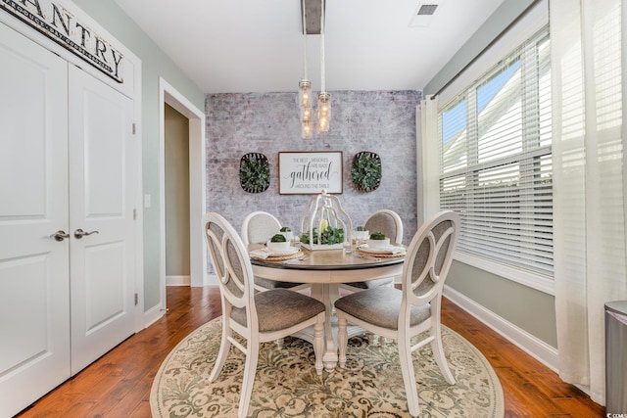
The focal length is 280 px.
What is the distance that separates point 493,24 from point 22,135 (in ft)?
11.2

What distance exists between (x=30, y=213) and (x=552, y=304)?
316cm

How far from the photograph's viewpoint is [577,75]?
1.53 m

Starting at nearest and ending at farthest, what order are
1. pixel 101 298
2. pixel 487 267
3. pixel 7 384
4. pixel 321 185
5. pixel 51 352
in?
pixel 7 384 → pixel 51 352 → pixel 101 298 → pixel 487 267 → pixel 321 185

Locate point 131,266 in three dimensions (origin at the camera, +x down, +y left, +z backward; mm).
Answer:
(484, 1521, -2324)

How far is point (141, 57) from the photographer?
2512 millimetres

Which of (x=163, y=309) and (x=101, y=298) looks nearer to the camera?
(x=101, y=298)

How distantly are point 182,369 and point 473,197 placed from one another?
2838 mm

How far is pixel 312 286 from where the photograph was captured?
209 cm

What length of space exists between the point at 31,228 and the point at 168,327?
1.36m

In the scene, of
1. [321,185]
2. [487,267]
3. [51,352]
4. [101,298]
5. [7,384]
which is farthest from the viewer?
[321,185]

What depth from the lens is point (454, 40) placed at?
8.93 feet

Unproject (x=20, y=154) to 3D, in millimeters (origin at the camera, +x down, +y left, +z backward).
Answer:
(-289, 1544, -1461)

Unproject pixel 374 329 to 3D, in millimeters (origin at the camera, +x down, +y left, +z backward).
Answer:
(639, -324, -1472)

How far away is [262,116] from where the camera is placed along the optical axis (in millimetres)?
3840

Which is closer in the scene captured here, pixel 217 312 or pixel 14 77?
pixel 14 77

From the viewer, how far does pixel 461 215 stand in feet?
9.67

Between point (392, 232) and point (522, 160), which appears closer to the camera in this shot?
point (522, 160)

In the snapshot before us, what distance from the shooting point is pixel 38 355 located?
154 cm

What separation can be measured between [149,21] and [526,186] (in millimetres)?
3327

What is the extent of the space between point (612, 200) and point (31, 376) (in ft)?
10.2

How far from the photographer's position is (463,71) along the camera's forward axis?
2799mm

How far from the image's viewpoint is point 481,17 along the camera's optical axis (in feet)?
7.85
